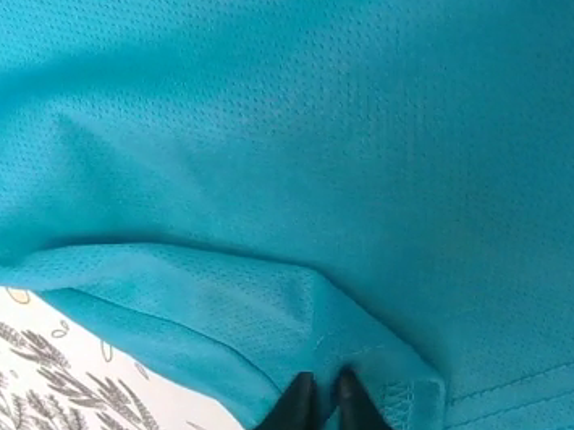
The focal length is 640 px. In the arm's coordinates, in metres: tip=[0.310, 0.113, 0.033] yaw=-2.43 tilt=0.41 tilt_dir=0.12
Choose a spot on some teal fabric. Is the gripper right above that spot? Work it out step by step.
Teal fabric: pixel (511, 162)
Spot straight below the gripper: (338, 357)
Error right in the image ≈ 0.032 m
Error up in the image ≈ 0.053 m
Image right, in the arm's axes = (cos(yaw), sin(yaw)) = (cos(-2.43), sin(-2.43)) = (-0.757, -0.653)
Image up, in the arm's axes = (-sin(yaw), cos(yaw)) = (0.653, -0.757)
Move = error right × image right + error up × image up = 0.032 × (-0.757, -0.653) + 0.053 × (0.653, -0.757) = (0.010, -0.061) m
Target = tip + move = (0.310, 0.113) + (0.010, -0.061) = (0.320, 0.052) m
Length of the move = √(0.010² + (-0.061)²) = 0.062 m
Lined up (within 0.02 m)? 0.062 ≥ 0.02, so no
